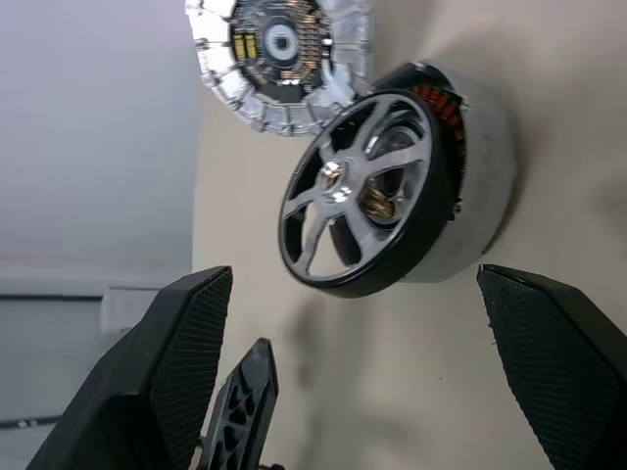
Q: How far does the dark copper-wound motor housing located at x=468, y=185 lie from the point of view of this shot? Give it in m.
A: 0.123
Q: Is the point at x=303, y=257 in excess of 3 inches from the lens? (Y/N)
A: Y.
